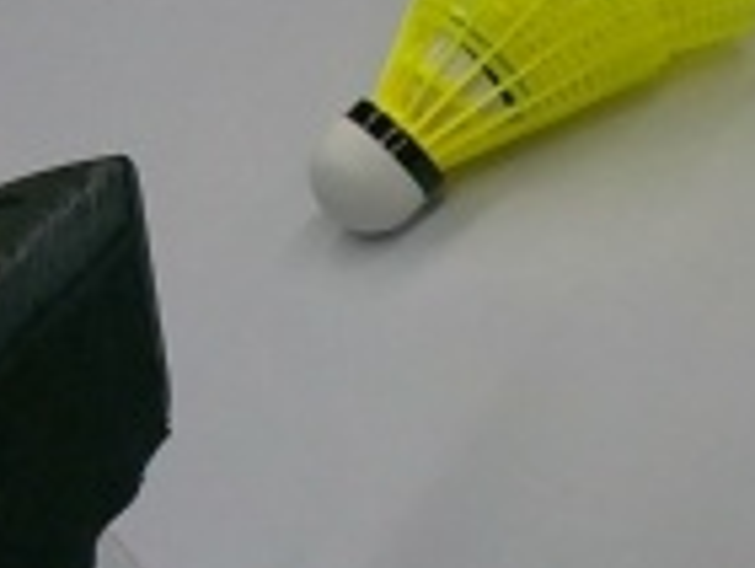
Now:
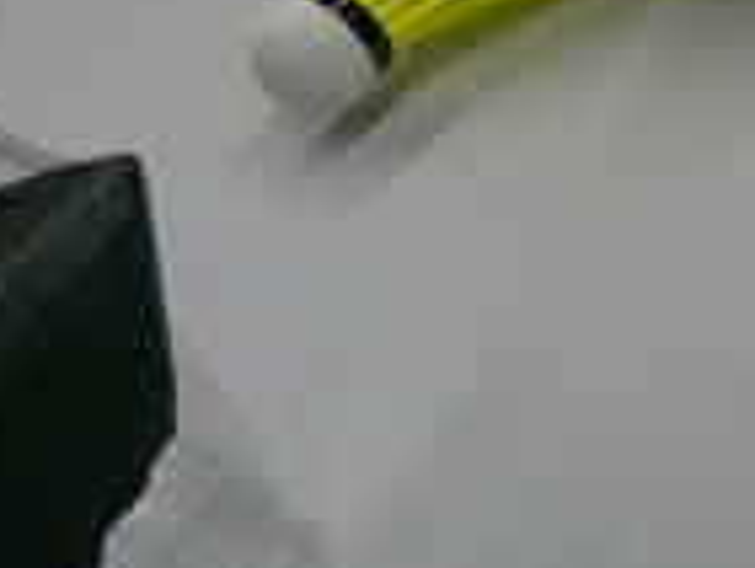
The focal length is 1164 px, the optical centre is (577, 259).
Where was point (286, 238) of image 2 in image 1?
[249, 402]
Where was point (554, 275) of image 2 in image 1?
[526, 443]
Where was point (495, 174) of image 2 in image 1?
[464, 330]
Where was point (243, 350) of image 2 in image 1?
[205, 529]
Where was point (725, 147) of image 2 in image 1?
[698, 300]
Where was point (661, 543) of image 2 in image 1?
out of view
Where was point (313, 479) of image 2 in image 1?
out of view
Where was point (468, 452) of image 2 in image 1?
out of view
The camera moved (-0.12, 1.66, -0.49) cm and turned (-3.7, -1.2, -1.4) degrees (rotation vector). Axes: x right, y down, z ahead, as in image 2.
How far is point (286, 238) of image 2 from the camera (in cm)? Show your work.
In image 1: (249, 402)
Lens distortion: small
Without the rotation = (249, 402) rotated by (3.7, 1.2, 1.4) degrees = (274, 318)
Disparity in y = 318 - 238 = 80 px
Pixels from centre = 318 - 259 = 59 px
Depth = (focal length * move down - pixels from centre * move ahead) / disparity = (1164 * 1.66 - 59 * (-0.49)) / 80 = (1932.24 - (-28.91)) / 80 = 1961.15 / 80 = 24.5 cm
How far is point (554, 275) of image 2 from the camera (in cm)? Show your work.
In image 1: (526, 443)
Lens distortion: small
Without the rotation = (526, 443) rotated by (3.7, 1.2, 1.4) degrees = (547, 366)
Disparity in y = 366 - 275 = 91 px
Pixels from centre = 366 - 259 = 107 px
Depth = (focal length * move down - pixels from centre * move ahead) / disparity = (1164 * 1.66 - 107 * (-0.49)) / 91 = (1932.24 - (-52.43)) / 91 = 1984.67 / 91 = 21.8 cm
